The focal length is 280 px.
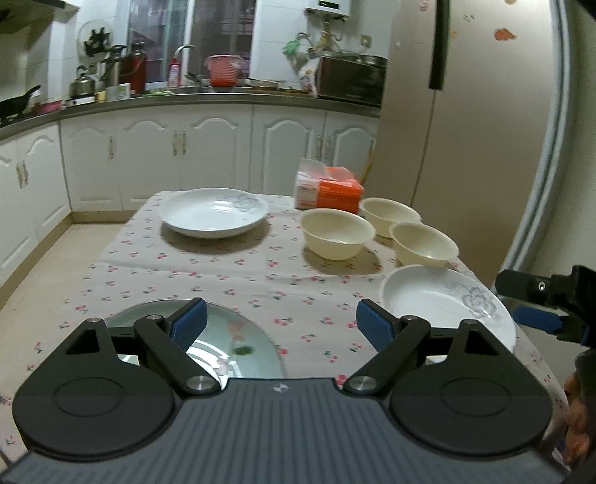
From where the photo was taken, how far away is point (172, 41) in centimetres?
145.4

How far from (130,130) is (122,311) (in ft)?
4.481

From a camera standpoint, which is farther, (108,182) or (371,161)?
(108,182)

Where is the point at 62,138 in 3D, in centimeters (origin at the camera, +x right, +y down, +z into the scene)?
(-130.1, -57.7, 114.5)

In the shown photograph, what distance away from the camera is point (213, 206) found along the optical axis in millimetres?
466

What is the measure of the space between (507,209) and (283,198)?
17.54 inches

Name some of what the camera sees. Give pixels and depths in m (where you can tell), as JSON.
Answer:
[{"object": "pale green glass plate", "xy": [220, 340]}, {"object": "orange tissue box", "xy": [327, 188], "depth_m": 0.457}, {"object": "beige fridge", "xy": [466, 148], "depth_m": 0.519}, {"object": "floral tablecloth", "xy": [238, 275], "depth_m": 0.306}, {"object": "grey flower", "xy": [479, 301], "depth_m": 0.273}]

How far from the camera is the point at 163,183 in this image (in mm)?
1401

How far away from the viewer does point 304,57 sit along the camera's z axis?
150.1 centimetres

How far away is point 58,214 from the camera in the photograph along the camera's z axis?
1167 millimetres

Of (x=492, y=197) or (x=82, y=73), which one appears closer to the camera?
(x=492, y=197)

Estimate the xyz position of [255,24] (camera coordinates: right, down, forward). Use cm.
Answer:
(-19.9, -142.5, 144.7)

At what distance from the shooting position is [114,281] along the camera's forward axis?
0.880 feet

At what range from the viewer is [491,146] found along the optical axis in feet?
1.405

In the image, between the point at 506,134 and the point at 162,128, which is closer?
the point at 506,134

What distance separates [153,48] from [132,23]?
12.40 inches

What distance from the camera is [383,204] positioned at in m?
0.473

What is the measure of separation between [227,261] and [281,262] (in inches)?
2.55
